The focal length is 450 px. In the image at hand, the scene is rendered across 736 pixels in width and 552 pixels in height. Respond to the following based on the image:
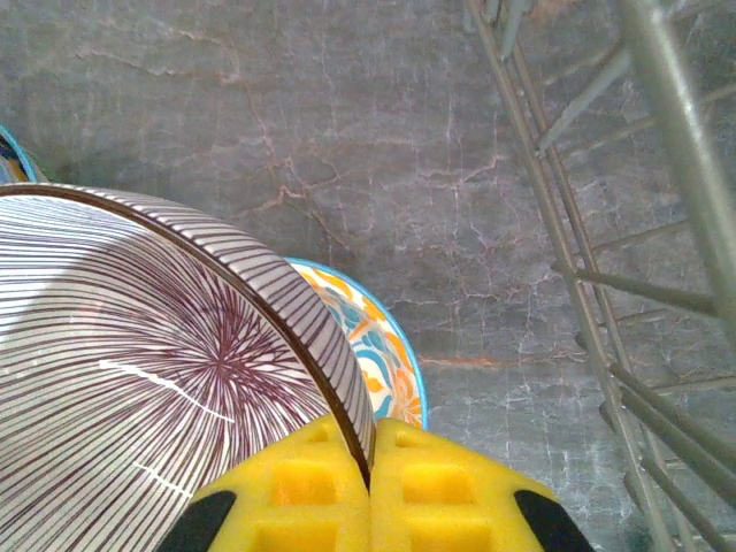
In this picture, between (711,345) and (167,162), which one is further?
(167,162)

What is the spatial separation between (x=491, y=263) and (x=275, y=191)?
0.115 meters

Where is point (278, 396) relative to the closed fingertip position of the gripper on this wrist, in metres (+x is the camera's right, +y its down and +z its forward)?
(-0.027, 0.000, 0.035)

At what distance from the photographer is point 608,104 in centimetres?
20.0

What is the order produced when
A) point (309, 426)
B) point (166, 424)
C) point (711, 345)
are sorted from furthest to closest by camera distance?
point (711, 345)
point (166, 424)
point (309, 426)

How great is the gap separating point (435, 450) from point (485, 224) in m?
0.153

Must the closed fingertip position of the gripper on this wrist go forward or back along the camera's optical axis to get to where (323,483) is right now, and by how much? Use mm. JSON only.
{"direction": "back", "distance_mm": 23}

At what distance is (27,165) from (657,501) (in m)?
0.321

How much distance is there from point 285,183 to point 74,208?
5.60 inches

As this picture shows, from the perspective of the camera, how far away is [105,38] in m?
0.248

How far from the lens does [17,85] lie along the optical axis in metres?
0.260

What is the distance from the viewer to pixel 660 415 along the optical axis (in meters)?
0.200

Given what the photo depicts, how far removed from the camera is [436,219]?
8.54 inches

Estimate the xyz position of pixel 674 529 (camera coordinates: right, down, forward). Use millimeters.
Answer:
(137, 117, 202)

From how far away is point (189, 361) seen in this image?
13.3cm

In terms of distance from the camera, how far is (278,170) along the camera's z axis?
0.759ft

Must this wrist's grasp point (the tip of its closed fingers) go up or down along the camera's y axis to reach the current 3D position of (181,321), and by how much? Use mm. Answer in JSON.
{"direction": "up", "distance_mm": 21}

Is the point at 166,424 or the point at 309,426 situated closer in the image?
the point at 309,426

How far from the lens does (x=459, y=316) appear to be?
217 mm

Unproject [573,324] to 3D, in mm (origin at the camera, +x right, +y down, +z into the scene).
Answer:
(93, 24, 207)

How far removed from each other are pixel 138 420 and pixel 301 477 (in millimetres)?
87

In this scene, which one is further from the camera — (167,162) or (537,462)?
(167,162)

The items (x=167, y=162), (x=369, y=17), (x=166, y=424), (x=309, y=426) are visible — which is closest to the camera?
(x=309, y=426)

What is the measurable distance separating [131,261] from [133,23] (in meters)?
0.198

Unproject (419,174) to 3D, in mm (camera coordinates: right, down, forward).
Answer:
(22, -47, 218)

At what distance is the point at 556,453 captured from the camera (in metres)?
0.211

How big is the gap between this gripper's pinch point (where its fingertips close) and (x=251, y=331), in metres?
0.050
